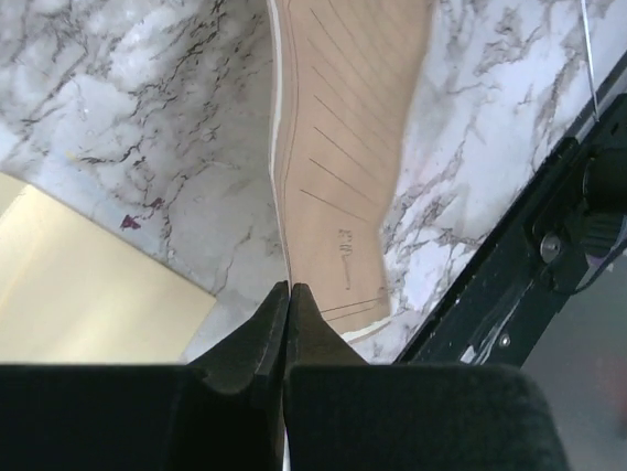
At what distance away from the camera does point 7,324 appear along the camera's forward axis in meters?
0.200

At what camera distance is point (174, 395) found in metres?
0.035

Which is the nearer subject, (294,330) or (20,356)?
(294,330)

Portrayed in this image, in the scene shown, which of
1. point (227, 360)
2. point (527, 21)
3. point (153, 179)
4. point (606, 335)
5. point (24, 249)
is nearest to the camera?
point (227, 360)

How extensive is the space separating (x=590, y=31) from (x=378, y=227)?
30.2 cm

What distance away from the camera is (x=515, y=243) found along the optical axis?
389 millimetres

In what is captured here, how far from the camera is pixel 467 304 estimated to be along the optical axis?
368mm

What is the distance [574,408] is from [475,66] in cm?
39.8

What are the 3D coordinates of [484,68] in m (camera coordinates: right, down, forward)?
(0.134, -0.131, 0.338)

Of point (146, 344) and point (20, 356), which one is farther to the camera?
point (146, 344)

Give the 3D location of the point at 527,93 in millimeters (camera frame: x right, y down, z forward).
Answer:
(183, -122, 369)

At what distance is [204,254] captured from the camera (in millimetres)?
244

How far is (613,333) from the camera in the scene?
1.654 feet

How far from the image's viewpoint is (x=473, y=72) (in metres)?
0.332

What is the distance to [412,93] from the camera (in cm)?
30.4

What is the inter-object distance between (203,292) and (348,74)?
0.150 meters

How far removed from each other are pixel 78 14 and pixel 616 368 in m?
0.635

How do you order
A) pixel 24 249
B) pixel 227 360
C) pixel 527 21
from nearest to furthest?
pixel 227 360
pixel 24 249
pixel 527 21

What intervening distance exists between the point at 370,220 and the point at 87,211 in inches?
6.54

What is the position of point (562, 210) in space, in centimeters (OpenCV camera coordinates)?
(23.5, -2.4, 40.5)

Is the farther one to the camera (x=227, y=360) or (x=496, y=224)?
(x=496, y=224)

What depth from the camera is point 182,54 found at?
0.223 meters

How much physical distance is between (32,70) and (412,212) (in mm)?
244
